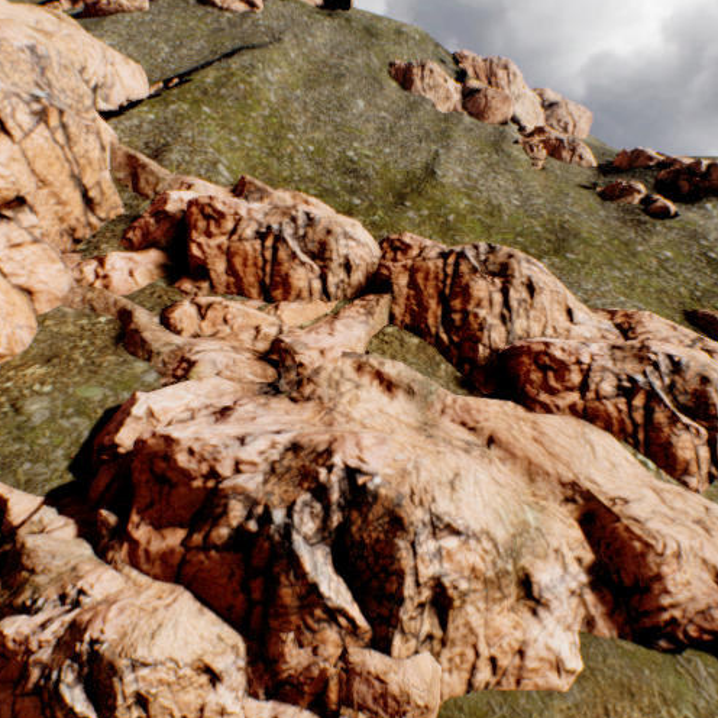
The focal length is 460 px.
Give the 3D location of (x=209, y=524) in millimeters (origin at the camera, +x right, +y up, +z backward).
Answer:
(-6080, -6702, -19563)

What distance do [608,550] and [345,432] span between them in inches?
559

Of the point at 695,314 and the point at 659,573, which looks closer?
the point at 659,573

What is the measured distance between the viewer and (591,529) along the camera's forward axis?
78.4 ft

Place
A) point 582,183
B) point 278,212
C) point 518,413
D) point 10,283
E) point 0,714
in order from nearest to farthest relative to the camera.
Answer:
point 0,714 → point 518,413 → point 10,283 → point 278,212 → point 582,183

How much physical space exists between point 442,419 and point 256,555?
15995 mm

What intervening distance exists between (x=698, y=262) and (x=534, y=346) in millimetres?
39504

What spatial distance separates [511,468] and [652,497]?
24.7 ft

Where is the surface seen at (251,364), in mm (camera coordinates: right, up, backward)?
(-7286, -255, -31838)

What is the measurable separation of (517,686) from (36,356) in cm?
3276

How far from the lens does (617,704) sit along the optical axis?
64.6 ft

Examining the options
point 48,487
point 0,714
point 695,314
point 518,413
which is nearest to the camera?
point 0,714

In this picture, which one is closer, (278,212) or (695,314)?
(278,212)

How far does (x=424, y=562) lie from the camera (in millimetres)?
18291

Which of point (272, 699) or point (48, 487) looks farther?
point (48, 487)

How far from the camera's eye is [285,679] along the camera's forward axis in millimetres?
17565

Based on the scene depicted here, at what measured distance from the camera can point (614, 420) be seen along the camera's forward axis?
3063 centimetres

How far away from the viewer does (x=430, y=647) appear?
18.7 metres

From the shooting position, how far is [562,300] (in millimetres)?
39957

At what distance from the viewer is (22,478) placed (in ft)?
78.9

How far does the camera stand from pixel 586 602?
2192 cm

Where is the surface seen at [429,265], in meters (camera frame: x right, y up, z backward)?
(6.25, 8.32, -40.27)

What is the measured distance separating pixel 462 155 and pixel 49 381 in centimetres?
6445
